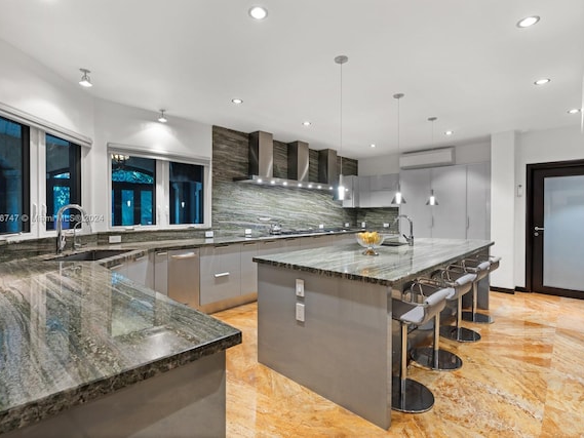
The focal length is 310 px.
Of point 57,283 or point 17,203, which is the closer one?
point 57,283

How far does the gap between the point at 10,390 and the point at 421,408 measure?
6.91 feet

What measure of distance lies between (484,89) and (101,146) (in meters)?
4.23

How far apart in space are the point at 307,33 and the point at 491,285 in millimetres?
4783

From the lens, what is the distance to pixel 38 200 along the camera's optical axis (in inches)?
112

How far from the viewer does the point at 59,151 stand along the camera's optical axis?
10.4ft

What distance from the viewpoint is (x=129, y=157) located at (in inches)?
155

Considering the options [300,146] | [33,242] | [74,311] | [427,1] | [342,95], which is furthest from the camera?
[300,146]

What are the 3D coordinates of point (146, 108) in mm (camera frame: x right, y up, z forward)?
(-1771, 1349, 3889)

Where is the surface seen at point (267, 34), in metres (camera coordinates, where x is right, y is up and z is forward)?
(-0.18, 1.35, 2.31)

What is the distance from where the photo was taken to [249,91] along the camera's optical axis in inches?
134

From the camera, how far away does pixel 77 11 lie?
2093mm

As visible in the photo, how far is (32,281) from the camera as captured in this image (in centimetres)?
159

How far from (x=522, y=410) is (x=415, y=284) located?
982mm

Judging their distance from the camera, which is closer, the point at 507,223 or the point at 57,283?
the point at 57,283

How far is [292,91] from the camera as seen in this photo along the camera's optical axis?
3.38m

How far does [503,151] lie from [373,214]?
2802mm

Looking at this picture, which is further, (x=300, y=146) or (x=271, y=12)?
(x=300, y=146)

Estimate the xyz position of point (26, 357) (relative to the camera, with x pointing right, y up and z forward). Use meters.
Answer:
(-0.60, -0.31, 0.73)

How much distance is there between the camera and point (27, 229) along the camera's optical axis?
2.73 metres

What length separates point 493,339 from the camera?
3035 millimetres

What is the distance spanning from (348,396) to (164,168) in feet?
11.6

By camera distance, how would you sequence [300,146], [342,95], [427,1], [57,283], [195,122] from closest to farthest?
[57,283]
[427,1]
[342,95]
[195,122]
[300,146]
